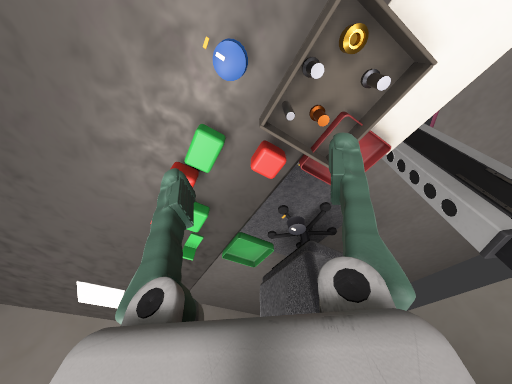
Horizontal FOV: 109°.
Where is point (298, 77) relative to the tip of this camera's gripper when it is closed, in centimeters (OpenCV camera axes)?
(7.5, -18.3, 18.8)

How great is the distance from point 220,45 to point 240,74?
4.6cm

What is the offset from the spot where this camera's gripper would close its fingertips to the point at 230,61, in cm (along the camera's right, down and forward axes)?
(-3.9, -18.5, 15.0)

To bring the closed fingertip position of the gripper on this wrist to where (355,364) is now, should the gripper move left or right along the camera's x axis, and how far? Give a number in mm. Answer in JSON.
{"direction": "right", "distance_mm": 17}

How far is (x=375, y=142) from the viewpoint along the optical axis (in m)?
0.406

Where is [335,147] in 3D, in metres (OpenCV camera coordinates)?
(0.047, -0.026, 0.108)

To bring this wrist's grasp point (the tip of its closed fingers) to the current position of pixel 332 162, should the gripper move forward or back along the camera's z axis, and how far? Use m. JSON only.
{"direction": "back", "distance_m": 0.034}

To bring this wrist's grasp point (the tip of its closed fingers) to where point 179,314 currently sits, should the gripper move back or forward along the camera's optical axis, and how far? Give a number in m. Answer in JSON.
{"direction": "back", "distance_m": 0.074}

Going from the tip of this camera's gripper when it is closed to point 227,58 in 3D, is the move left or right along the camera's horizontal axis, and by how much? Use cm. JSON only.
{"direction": "left", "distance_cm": 4.3}

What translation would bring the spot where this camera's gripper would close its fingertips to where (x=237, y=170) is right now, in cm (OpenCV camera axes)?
(-4.6, -3.6, 32.4)

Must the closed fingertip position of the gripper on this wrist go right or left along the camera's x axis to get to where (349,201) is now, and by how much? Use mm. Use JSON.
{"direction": "right", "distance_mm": 41}

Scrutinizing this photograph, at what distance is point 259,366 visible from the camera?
0.034 m

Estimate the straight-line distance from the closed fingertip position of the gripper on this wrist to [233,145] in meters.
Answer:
0.298

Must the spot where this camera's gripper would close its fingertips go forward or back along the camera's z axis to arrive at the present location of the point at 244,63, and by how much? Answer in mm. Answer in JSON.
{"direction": "forward", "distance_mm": 154}

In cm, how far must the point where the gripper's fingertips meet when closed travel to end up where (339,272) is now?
9.3

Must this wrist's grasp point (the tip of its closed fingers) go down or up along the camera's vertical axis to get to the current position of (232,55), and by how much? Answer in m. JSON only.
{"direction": "up", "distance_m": 0.190}

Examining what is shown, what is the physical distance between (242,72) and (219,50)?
0.044 meters

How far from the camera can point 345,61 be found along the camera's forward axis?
30.8cm

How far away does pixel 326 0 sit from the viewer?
269mm

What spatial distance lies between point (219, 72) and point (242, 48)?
0.052 m
